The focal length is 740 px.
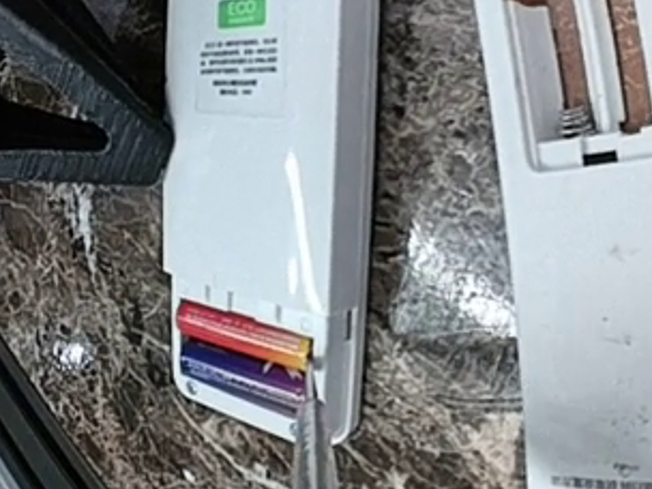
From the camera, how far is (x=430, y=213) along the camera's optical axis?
154mm

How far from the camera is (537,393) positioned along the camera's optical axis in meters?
0.120

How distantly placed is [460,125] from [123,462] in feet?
0.545

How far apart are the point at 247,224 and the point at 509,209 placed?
0.066 m

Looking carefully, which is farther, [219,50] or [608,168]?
[219,50]

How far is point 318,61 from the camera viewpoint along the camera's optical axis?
0.147 metres

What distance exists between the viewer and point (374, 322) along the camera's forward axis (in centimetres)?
16.6

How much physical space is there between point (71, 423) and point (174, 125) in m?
0.139

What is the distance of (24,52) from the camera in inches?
6.07

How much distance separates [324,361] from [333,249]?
0.025 meters

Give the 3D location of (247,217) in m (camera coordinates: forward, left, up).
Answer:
(0.165, 0.018, 0.006)

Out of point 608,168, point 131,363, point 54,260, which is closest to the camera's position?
point 608,168

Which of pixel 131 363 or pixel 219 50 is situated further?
pixel 131 363

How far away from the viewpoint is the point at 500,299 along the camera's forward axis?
146 millimetres

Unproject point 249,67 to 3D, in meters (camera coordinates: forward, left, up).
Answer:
(0.159, 0.017, 0.039)

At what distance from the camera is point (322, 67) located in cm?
14.7

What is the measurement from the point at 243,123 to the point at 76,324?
124 millimetres

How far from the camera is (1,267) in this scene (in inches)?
11.10

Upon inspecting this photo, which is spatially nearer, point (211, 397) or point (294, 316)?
point (294, 316)

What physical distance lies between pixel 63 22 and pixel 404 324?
0.106 metres

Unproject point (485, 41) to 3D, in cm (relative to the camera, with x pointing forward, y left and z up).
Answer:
(12.0, -2.7, 3.4)

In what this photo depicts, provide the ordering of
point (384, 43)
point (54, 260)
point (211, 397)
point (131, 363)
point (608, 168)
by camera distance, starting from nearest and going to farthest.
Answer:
1. point (608, 168)
2. point (384, 43)
3. point (211, 397)
4. point (131, 363)
5. point (54, 260)

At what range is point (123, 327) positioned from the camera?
22.9cm
